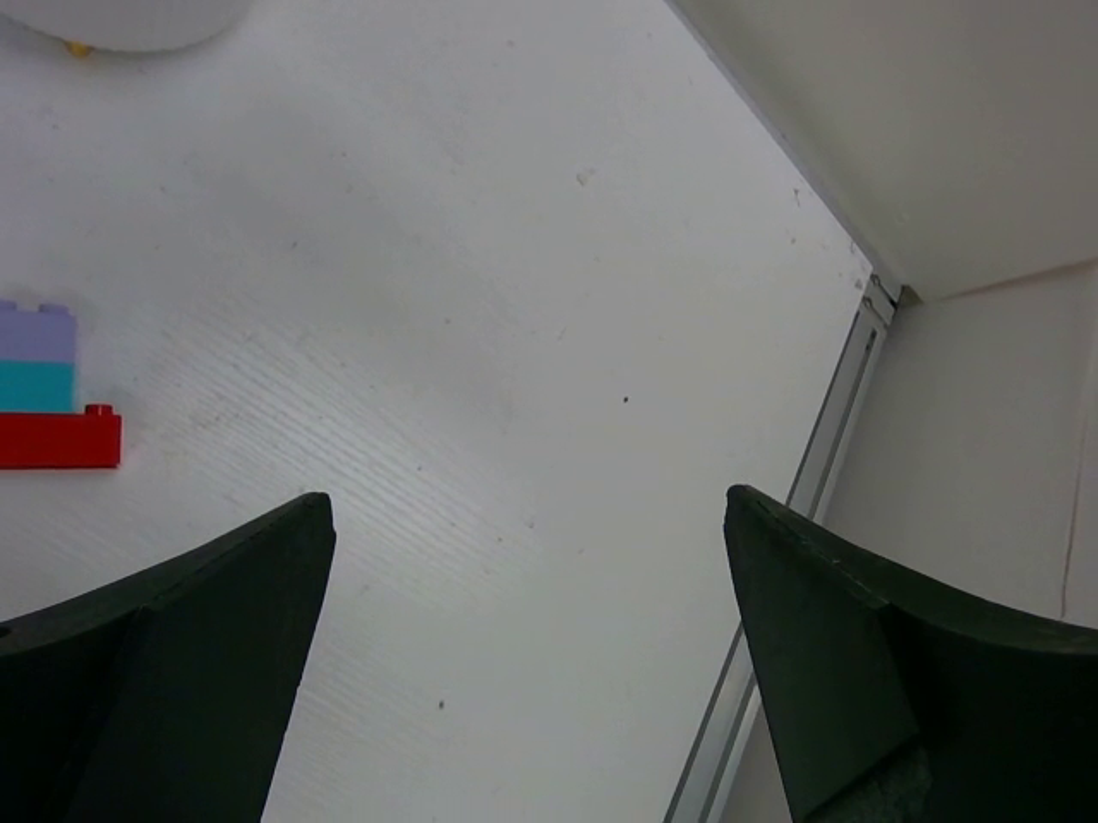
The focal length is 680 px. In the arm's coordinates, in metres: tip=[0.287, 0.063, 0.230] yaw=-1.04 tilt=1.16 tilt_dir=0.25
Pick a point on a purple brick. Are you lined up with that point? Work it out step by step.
Purple brick: pixel (40, 335)
Spot straight below the gripper: (305, 533)
Offset right in the picture ≈ -0.109 m
Offset up in the picture ≈ 0.071 m
Picture right, in the arm's axes = (cos(yaw), sin(yaw)) = (cos(-1.04), sin(-1.04)) = (0.506, -0.862)
Picture up, in the arm's axes = (-sin(yaw), cos(yaw)) = (0.862, 0.506)
Move = offset right × picture right + offset up × picture up = -0.109 × (0.506, -0.862) + 0.071 × (0.862, 0.506) = (0.006, 0.130) m
New position = tip + move = (0.287, 0.063) + (0.006, 0.130) = (0.293, 0.193) m
Distance to move = √(0.006² + 0.130²) = 0.130 m
Lined up (within 0.02 m)? 0.130 ≥ 0.02, so no
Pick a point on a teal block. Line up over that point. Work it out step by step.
Teal block: pixel (31, 386)
Spot straight below the gripper: (305, 533)
Offset right in the picture ≈ -0.109 m
Offset up in the picture ≈ 0.051 m
Picture right, in the arm's axes = (cos(yaw), sin(yaw)) = (cos(-1.04), sin(-1.04)) = (0.506, -0.862)
Picture up, in the arm's axes = (-sin(yaw), cos(yaw)) = (0.862, 0.506)
Move = offset right × picture right + offset up × picture up = -0.109 × (0.506, -0.862) + 0.051 × (0.862, 0.506) = (-0.011, 0.120) m
New position = tip + move = (0.287, 0.063) + (-0.011, 0.120) = (0.276, 0.183) m
Distance to move = √((-0.011)² + 0.120²) = 0.121 m
Lined up before the move (within 0.02 m)? 0.121 ≥ 0.02, so no
